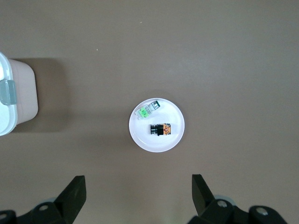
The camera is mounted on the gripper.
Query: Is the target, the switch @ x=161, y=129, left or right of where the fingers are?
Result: Pretty sure it's right.
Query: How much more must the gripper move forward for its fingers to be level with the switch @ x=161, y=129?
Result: Still 42.7 cm.
